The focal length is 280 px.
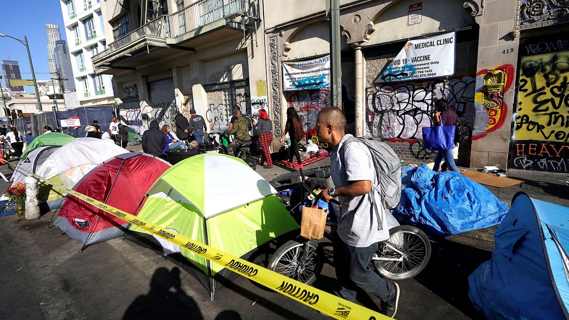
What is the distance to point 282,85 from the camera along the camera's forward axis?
10.9 meters

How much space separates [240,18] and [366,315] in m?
11.6

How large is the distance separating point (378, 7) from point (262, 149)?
5338 mm

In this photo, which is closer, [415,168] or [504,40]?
[415,168]

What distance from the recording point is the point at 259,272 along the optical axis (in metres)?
2.31

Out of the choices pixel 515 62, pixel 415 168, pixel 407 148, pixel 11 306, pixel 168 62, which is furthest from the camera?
pixel 168 62

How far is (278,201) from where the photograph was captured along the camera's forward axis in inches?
152

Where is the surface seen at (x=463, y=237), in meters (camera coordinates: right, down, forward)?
(2.54, 1.10, 4.01)

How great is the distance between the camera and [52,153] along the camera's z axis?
704cm

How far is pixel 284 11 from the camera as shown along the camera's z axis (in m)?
10.2

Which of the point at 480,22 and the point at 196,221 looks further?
the point at 480,22

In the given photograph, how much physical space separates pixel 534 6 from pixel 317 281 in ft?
24.0

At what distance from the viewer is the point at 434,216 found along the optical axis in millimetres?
3961

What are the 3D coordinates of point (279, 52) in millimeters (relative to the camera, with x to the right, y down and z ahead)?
(-176, -4047, 10672)

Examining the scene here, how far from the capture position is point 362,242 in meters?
2.30

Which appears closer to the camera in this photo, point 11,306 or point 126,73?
point 11,306

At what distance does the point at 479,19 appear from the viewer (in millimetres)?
6648

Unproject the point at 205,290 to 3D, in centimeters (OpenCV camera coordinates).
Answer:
(-91, 151, 327)

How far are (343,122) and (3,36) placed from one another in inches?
1042

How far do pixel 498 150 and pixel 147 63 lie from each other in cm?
1798

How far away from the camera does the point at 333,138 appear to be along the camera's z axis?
7.86 feet

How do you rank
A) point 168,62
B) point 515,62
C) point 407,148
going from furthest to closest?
point 168,62 → point 407,148 → point 515,62

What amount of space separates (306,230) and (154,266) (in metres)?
2.45
